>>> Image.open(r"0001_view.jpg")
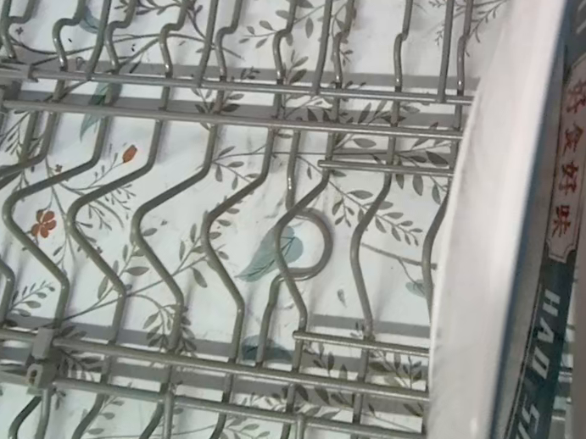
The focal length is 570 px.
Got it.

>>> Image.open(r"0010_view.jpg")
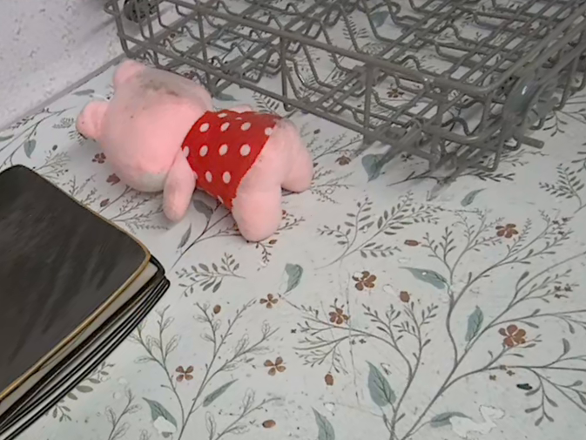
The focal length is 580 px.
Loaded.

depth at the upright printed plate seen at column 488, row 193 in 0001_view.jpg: 8 cm
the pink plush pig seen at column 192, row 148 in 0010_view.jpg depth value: 49 cm
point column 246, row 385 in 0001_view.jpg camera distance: 26 cm
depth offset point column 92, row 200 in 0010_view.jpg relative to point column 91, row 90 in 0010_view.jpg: -14 cm
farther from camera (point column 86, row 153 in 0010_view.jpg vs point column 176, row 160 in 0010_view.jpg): Point column 86, row 153 in 0010_view.jpg
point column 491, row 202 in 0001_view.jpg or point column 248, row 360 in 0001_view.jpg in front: Point column 491, row 202 in 0001_view.jpg
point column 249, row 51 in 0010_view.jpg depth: 67 cm
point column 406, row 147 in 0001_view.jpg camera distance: 25 cm
